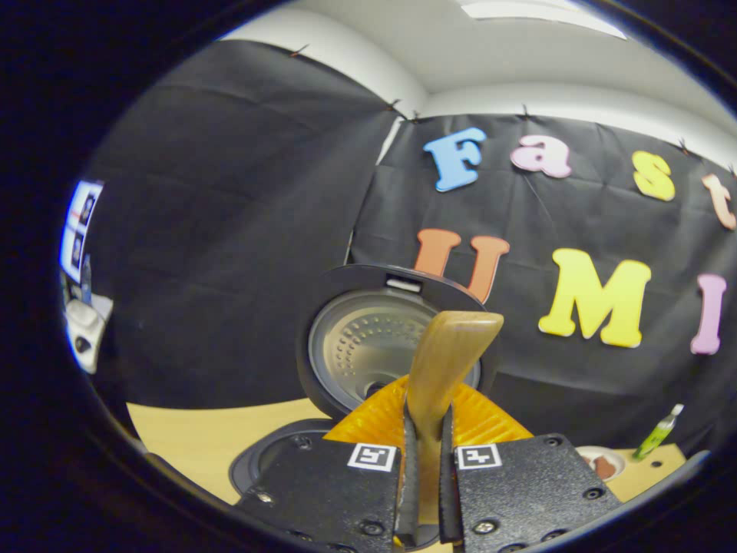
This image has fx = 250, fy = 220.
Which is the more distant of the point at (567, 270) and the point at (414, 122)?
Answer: The point at (414, 122).
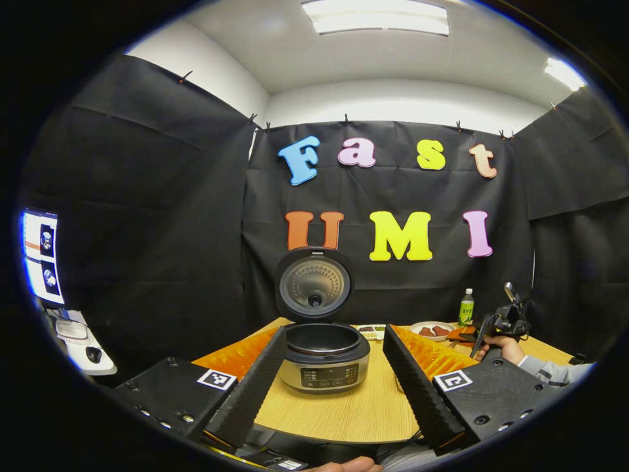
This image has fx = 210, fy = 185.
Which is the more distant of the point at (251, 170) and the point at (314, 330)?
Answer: The point at (251, 170).
